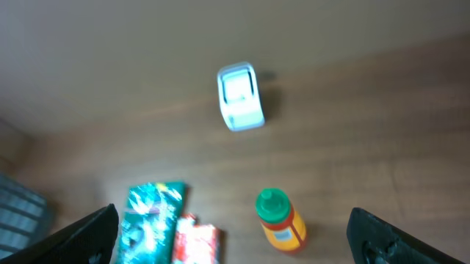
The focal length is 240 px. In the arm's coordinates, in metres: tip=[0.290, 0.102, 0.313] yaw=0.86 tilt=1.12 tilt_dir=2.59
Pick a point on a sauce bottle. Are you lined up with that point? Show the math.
Sauce bottle: pixel (283, 224)
Where the gripper would land, going straight down: below the picture
Offset right in the picture ≈ -0.002 m
Offset up in the picture ≈ 0.058 m
Picture right, in the arm's axes = (cos(yaw), sin(yaw)) = (cos(0.86), sin(0.86)) = (0.652, 0.758)
Picture up, in the arm's axes = (-sin(yaw), cos(yaw)) = (-0.758, 0.652)
Move = offset right · picture right + offset up · picture up = -0.002 · (0.652, 0.758) + 0.058 · (-0.758, 0.652) = (-0.045, 0.036) m
Target = tip + move = (0.290, 0.102) + (-0.045, 0.036) = (0.245, 0.138) m
Length of the move = √((-0.045)² + 0.036²) = 0.058 m
Lined up (within 0.02 m)? 0.058 ≥ 0.02, so no
